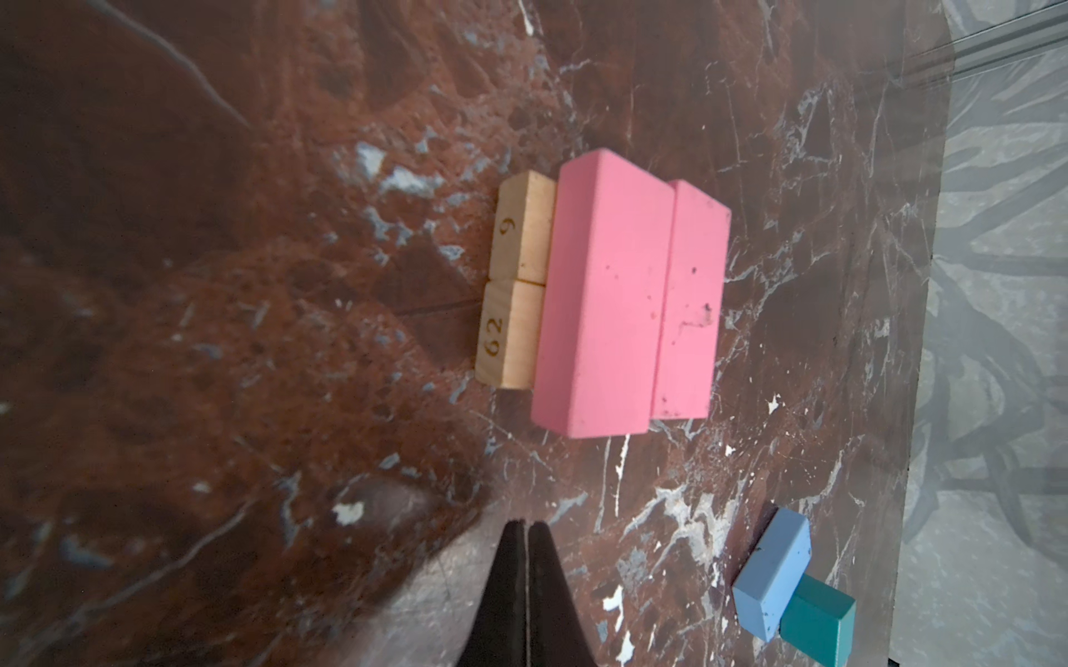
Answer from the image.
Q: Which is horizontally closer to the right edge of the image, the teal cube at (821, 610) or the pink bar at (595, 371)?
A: The teal cube.
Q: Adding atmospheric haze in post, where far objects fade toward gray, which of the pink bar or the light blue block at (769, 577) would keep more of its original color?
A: The pink bar.
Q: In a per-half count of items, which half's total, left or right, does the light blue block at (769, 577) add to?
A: Right.
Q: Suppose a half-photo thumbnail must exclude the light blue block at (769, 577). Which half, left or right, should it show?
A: Left.
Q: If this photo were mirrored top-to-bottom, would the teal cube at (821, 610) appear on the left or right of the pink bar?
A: Right.
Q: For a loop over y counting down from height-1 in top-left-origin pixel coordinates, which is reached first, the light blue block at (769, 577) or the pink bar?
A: The light blue block.
